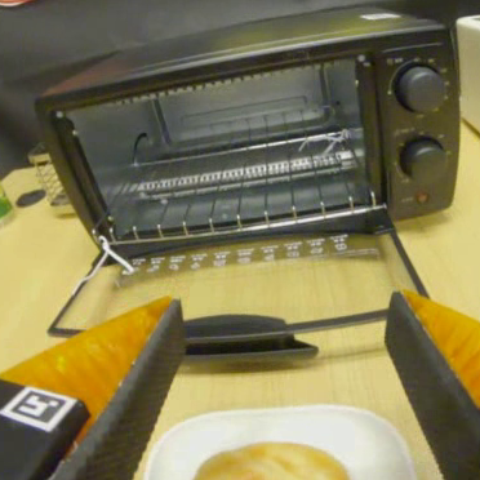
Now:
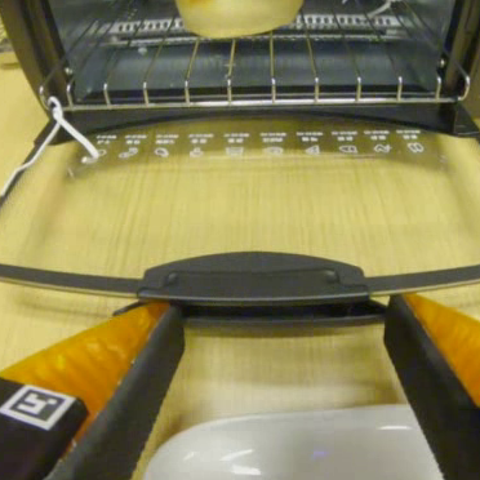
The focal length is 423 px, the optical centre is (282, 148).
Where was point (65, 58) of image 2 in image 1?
[107, 210]
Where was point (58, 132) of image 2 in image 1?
[107, 258]
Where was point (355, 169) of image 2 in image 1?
[313, 268]
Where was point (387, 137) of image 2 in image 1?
[343, 242]
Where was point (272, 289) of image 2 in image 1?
[229, 335]
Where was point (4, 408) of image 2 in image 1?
on the gripper
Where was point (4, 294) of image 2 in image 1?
hidden
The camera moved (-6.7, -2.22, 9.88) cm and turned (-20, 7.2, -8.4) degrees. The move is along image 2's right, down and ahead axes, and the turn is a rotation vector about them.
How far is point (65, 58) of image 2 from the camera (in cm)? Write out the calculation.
Match in image 1: (107, 210)
Lens distortion: too large to triangulate
Depth by eye ~ 22.8 cm
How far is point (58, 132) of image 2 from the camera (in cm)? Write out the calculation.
Match in image 1: (107, 258)
Lens distortion: too large to triangulate
Depth by eye ~ 22.6 cm
